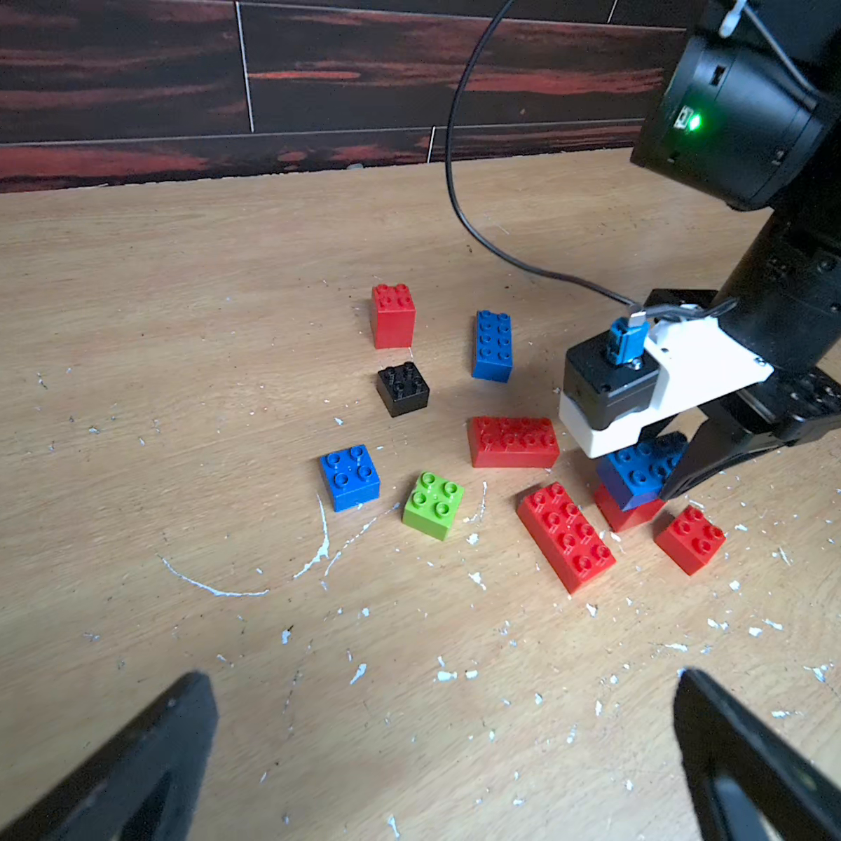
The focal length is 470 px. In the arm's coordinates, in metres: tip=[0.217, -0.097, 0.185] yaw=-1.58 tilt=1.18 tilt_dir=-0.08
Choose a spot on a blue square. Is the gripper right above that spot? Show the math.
Blue square: at (349, 468)
Spot straight below the gripper: (374, 784)
Offset right in the image ≈ -0.029 m
Offset up in the image ≈ 0.158 m
Image right, in the arm's axes = (cos(yaw), sin(yaw)) = (cos(-1.58), sin(-1.58)) = (-0.009, -1.000)
Image up, in the arm's axes = (-sin(yaw), cos(yaw)) = (1.000, -0.009)
Move = offset right × image right + offset up × image up = -0.029 × (-0.009, -1.000) + 0.158 × (1.000, -0.009) = (0.158, 0.028) m
Goal = tip + move = (0.217, -0.097) + (0.158, 0.028) = (0.375, -0.069) m
Distance to move = √(0.158² + 0.028²) = 0.160 m
Lined up (within 0.02 m)? 0.160 ≥ 0.02, so no
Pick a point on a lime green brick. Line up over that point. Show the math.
Lime green brick: at (433, 500)
Spot straight below the gripper: (374, 784)
Offset right in the image ≈ 0.028 m
Offset up in the image ≈ 0.141 m
Image right, in the arm's axes = (cos(yaw), sin(yaw)) = (cos(-1.58), sin(-1.58)) = (-0.009, -1.000)
Image up, in the arm's axes = (-sin(yaw), cos(yaw)) = (1.000, -0.009)
Move = offset right × image right + offset up × image up = 0.028 × (-0.009, -1.000) + 0.141 × (1.000, -0.009) = (0.141, -0.029) m
Goal = tip + move = (0.217, -0.097) + (0.141, -0.029) = (0.358, -0.126) m
Distance to move = √(0.141² + (-0.029)²) = 0.144 m
Lined up already (within 0.02 m)? 0.144 ≥ 0.02, so no
